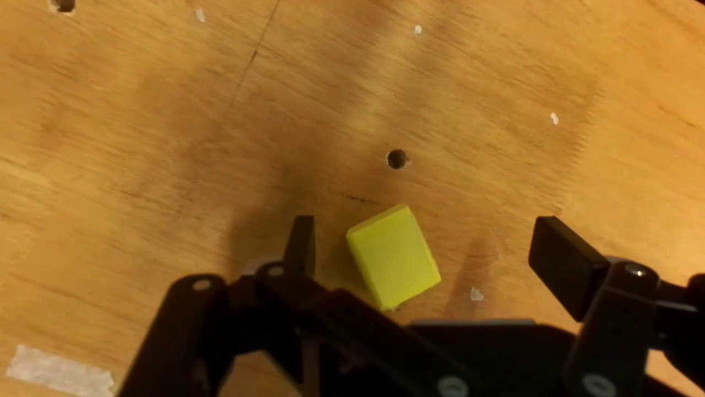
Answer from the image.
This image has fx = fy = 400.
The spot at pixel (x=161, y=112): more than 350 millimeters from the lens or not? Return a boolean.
false
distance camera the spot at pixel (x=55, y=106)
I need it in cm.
18.3 centimeters
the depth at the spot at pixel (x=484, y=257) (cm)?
21.1 centimeters
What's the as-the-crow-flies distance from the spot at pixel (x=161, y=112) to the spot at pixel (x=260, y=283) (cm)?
12.2 centimeters
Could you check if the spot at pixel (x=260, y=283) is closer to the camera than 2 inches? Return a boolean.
false
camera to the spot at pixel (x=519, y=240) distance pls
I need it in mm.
215 millimeters
